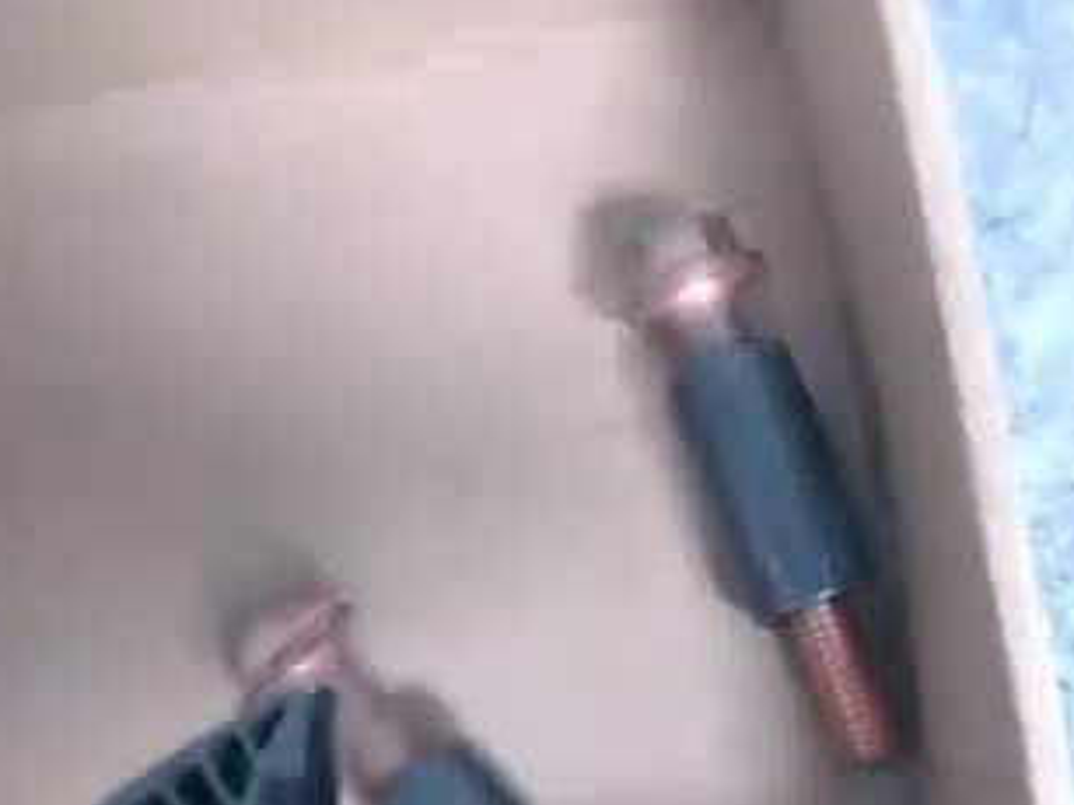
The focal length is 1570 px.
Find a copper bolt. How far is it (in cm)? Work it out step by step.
Pixel: (827, 635)
Edges: (811, 607), (876, 766)
Apparent size = √((876 - 811)² + (766 - 607)²) = 172 px
Physical size ≈ 2.2 cm
Distance from the camera = focal length × physical size / apparent size = 1570 × 2.2 / 172 = 20.1 cm
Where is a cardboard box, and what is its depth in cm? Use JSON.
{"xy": [120, 232], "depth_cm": 23.9}
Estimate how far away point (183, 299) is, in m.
0.24
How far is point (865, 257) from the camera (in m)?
0.20
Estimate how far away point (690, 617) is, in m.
0.22
